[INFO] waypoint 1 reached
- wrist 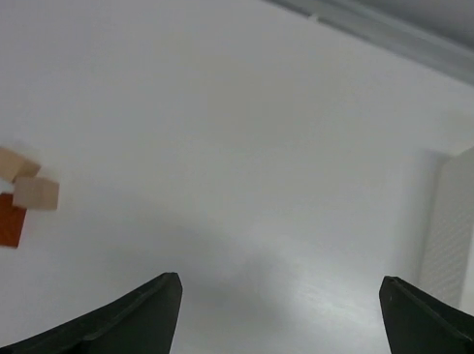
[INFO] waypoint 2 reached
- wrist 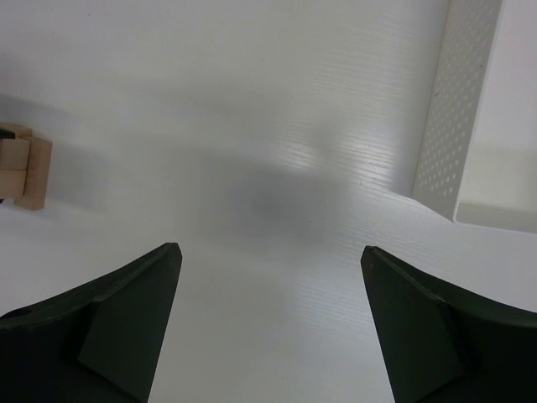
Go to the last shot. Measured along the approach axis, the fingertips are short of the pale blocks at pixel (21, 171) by 6.5 inches.
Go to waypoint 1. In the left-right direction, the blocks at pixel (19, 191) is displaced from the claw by 10.4 inches left.
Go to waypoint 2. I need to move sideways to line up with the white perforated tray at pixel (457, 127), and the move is 5.0 inches right.
